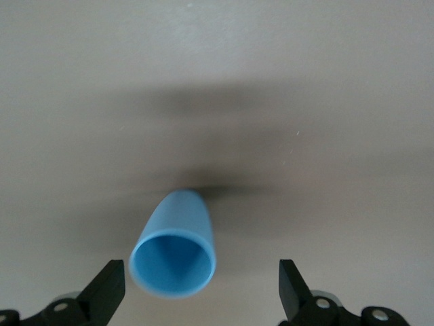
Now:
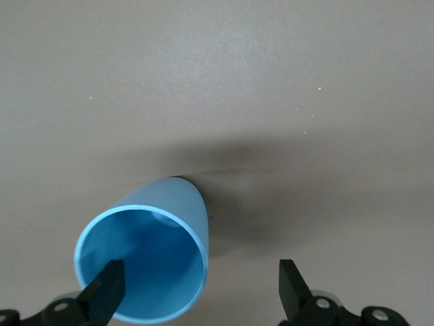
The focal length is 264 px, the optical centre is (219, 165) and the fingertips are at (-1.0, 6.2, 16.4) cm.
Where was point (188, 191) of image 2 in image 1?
[192, 200]
